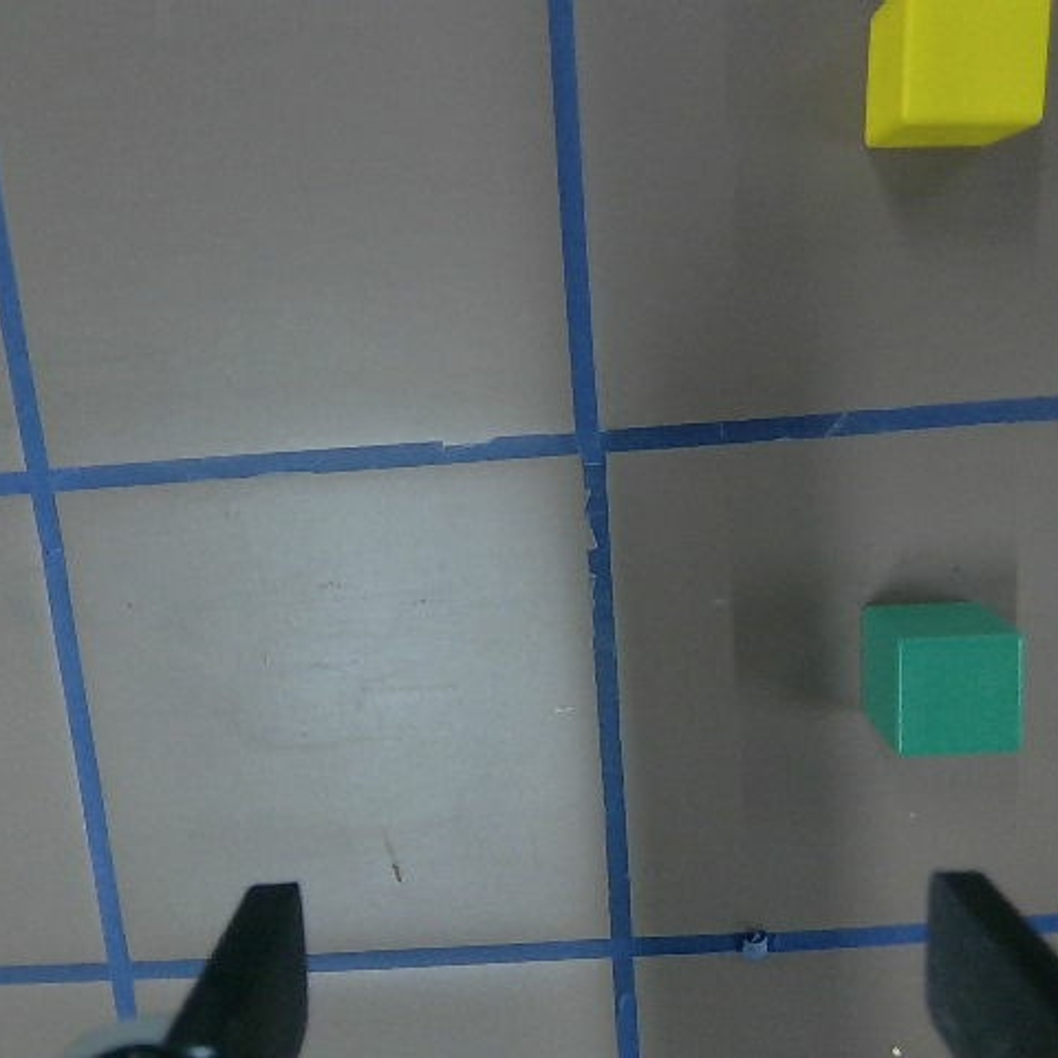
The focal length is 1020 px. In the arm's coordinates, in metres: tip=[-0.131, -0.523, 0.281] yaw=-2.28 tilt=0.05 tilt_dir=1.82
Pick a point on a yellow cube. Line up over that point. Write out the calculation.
Yellow cube: at (955, 65)
Where the gripper would land: (579, 565)
Offset right in the picture ~ 0.133 m
Offset up in the picture ~ 0.186 m
Picture right, in the arm's axes = (cos(yaw), sin(yaw)) = (cos(-2.28), sin(-2.28)) = (-0.651, -0.759)
Picture up, in the arm's axes = (-sin(yaw), cos(yaw)) = (0.759, -0.651)
Move = offset right * picture right + offset up * picture up = 0.133 * (-0.651, -0.759) + 0.186 * (0.759, -0.651) = (0.055, -0.222) m
Target = tip + move = (-0.131, -0.523) + (0.055, -0.222) = (-0.076, -0.745) m
Distance to move = sqrt(0.055**2 + (-0.222)**2) = 0.229 m
Lined up to begin with (within 0.02 m)? 0.229 >= 0.02, so no
